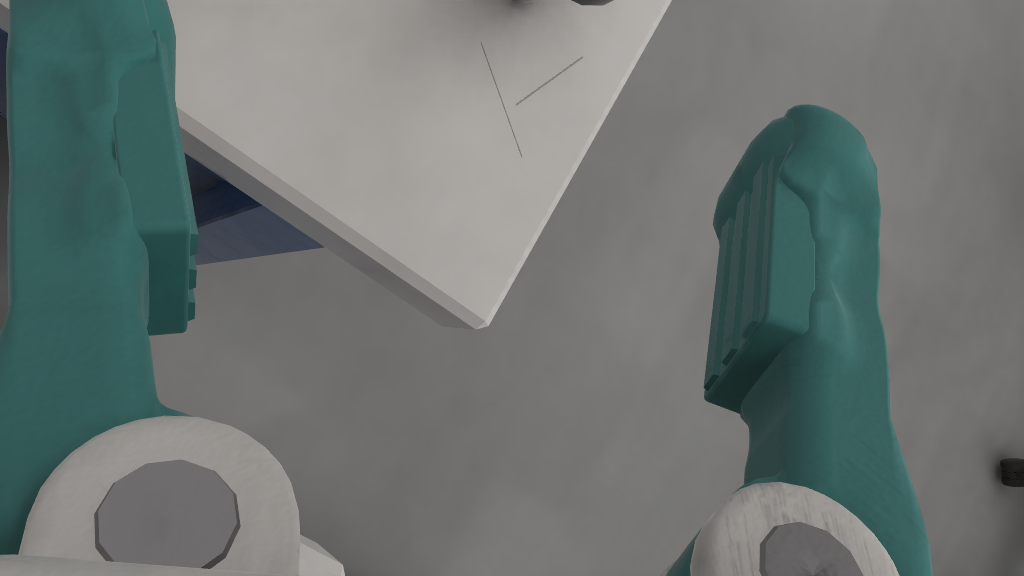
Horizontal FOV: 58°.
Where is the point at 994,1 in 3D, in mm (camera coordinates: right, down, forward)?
(923, -548, 1769)

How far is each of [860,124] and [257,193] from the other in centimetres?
145.6

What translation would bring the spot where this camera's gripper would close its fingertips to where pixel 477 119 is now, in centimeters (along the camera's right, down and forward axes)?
(-0.8, -4.1, 23.7)

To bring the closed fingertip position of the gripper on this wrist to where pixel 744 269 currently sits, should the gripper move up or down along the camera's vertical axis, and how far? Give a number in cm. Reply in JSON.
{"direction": "down", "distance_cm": 2.2}

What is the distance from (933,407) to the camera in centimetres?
168.3

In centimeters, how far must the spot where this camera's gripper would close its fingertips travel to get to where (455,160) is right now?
23.4

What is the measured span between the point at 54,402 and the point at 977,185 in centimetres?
191.8

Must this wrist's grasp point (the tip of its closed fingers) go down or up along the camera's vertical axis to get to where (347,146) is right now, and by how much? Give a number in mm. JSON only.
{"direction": "up", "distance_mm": 27}

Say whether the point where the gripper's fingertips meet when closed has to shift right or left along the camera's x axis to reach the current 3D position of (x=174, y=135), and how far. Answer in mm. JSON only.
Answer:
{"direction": "left", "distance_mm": 28}

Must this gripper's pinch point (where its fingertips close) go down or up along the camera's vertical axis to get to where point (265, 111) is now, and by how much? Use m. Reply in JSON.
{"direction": "up", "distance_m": 0.037}

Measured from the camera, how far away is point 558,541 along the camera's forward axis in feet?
4.287

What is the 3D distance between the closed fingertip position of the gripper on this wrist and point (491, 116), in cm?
24.4

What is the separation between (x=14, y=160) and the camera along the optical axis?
8.5 centimetres

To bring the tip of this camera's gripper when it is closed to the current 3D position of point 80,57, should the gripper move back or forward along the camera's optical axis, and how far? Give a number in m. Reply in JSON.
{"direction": "back", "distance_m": 0.028}

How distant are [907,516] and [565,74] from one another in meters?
0.312

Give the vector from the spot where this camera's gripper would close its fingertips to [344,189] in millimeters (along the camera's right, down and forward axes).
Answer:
(-55, -11, 212)

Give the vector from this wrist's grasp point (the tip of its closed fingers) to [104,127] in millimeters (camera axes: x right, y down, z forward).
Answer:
(-34, 9, -32)

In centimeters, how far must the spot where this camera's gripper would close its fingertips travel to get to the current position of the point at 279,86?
21.9

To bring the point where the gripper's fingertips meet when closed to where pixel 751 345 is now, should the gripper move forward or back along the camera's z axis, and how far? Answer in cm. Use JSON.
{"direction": "back", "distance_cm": 2.1}

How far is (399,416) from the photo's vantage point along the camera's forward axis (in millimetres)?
1194
